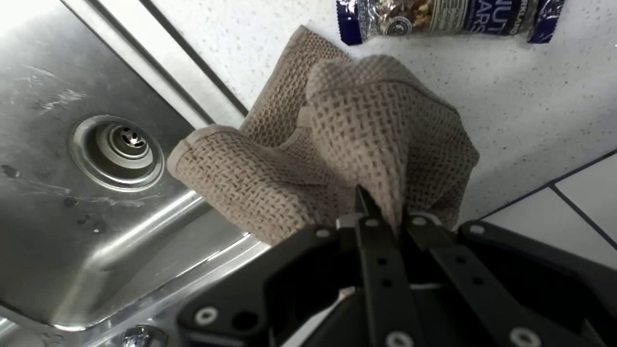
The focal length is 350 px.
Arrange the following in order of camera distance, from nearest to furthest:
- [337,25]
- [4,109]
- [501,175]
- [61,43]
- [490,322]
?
[490,322] → [337,25] → [501,175] → [61,43] → [4,109]

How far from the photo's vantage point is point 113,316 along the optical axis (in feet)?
1.504

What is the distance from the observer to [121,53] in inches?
10.84

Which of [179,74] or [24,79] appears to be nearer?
[179,74]

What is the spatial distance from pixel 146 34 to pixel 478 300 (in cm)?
27.9

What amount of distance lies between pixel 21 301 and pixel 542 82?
2.068 ft

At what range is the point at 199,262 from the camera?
410mm

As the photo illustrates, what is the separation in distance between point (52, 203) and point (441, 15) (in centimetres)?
54.4

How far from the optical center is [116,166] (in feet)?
1.646

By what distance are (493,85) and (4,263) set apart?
61.3cm

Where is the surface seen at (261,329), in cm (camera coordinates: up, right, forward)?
(-3.7, -1.2, 8.0)

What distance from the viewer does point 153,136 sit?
1.511ft

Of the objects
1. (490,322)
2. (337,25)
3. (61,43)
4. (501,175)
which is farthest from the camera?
(61,43)

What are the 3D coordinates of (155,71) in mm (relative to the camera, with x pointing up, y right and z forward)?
(79, -125, 281)

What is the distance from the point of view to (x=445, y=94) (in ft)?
0.993

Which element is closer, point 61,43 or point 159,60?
point 159,60

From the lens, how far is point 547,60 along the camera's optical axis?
0.953 ft

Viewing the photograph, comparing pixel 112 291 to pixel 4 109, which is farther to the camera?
pixel 112 291

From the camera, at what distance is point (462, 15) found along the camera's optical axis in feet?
0.820

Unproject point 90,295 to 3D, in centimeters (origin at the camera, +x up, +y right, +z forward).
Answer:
(-17.5, -30.7, 48.9)

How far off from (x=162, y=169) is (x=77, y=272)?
0.665ft

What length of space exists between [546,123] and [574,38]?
0.074m

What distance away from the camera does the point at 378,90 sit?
0.156 metres
